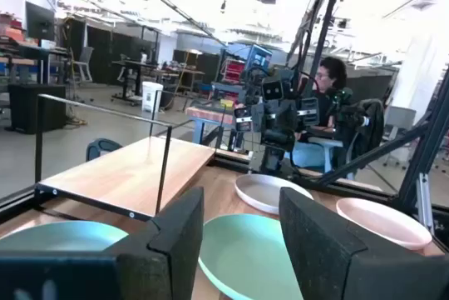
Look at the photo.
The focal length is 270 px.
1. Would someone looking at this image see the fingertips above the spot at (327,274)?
yes
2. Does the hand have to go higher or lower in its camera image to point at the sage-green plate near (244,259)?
down
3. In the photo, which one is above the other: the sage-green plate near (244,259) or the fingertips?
the fingertips
